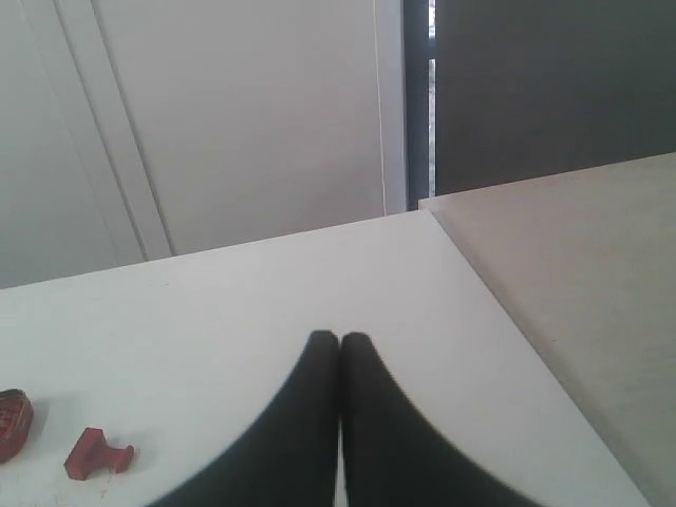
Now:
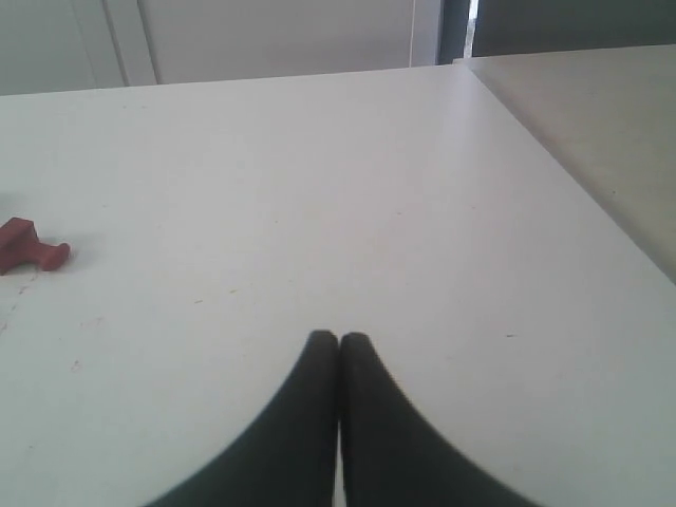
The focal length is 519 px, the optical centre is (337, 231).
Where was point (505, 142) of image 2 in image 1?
[465, 294]
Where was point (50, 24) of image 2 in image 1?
[67, 195]
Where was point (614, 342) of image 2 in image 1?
[557, 493]
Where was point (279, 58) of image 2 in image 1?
[268, 195]
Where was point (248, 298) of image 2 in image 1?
hidden
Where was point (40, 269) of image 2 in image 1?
[114, 472]
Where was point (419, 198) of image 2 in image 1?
[403, 362]
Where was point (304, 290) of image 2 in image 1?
hidden
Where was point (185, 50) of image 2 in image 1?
[186, 199]
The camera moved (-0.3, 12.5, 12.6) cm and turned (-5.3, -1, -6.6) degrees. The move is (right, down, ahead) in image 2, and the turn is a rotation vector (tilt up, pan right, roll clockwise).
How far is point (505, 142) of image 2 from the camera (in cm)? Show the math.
Same point in image 1: (465, 294)
Lens distortion: small
Corrected for the turn = (465, 294) rotated by (5.3, 1, 6.6) degrees = (468, 261)
Disparity in y = 261 - 142 = 119 px
Pixels from centre = 261 - 231 = 30 px
Depth = (focal length * move down - pixels from centre * move ahead) / disparity = (519 * 12.5 - 30 * 12.6) / 119 = (6487.5 - 378) / 119 = 6109.5 / 119 = 51.3 cm
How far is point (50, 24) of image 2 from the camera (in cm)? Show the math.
Same point in image 1: (67, 195)
Lens distortion: small
Corrected for the turn = (67, 195) rotated by (5.3, 1, 6.6) degrees = (84, 116)
Disparity in y = 116 - 24 = 92 px
Pixels from centre = 116 - 231 = -115 px
Depth = (focal length * move down - pixels from centre * move ahead) / disparity = (519 * 12.5 - (-115) * 12.6) / 92 = (6487.5 - (-1449)) / 92 = 7936.5 / 92 = 86.3 cm
